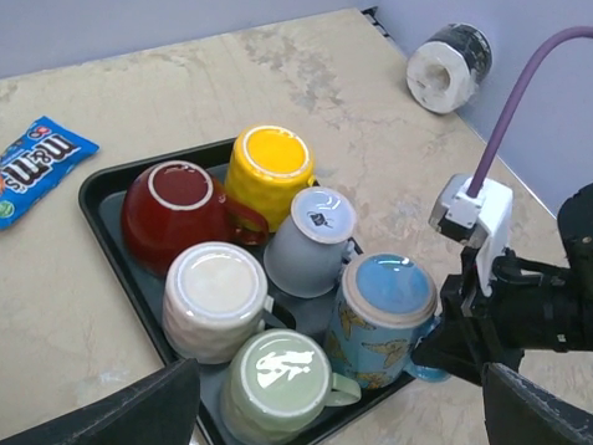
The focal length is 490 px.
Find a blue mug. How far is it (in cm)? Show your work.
Position in the image: (387, 300)
Edges: (328, 327), (433, 314)
Size in the image = √((433 - 328)² + (327 - 314)²) = 106 px
Physical size ≈ 9.4 cm
Distance = focal length × physical size / size in the image = 490 × 9.4 / 106 = 43.5 cm
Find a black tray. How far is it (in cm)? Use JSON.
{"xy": [102, 192], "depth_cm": 49.0}
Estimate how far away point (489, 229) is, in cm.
31.0
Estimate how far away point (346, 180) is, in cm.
62.4
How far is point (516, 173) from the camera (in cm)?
80.8
